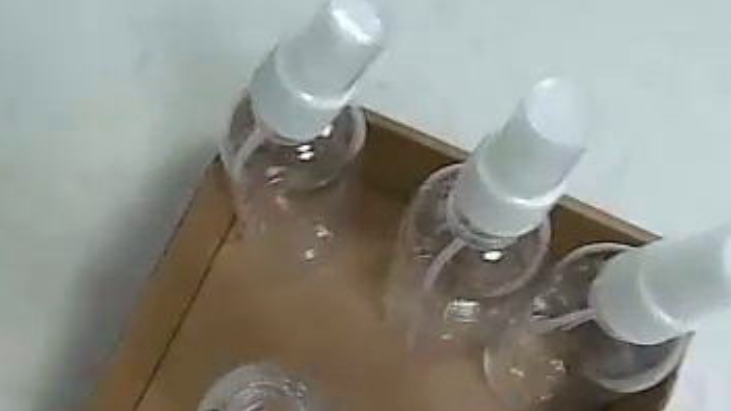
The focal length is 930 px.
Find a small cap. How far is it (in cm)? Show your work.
Pixel: (651, 297)
Edges: (675, 240), (701, 318)
Size in pixels = √((701 − 675)² + (318 − 240)²) = 82 px
Actual size ≈ 2.0 cm
Distance from the camera = focal length × actual size ÷ size in pixels = 930 × 2.0 ÷ 82 = 22.7 cm
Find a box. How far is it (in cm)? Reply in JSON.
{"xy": [210, 314], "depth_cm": 36.0}
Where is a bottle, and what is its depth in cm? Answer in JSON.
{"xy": [474, 235], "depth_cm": 24.7}
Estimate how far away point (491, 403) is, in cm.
34.5
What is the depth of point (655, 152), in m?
0.38
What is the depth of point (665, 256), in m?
0.23
